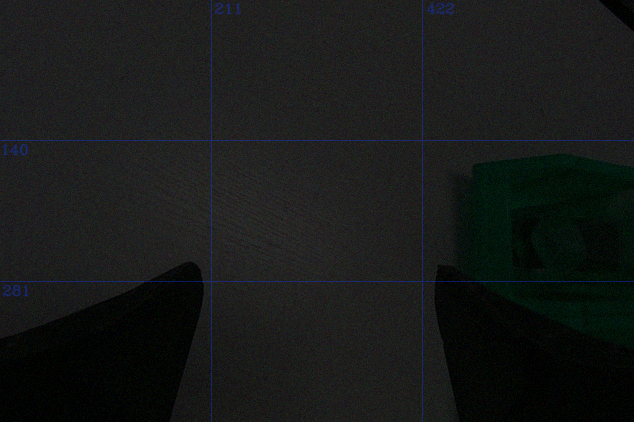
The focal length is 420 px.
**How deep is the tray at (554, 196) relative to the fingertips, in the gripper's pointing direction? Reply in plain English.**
About 189 mm along the axis.

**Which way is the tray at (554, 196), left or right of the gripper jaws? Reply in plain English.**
Easy: right.

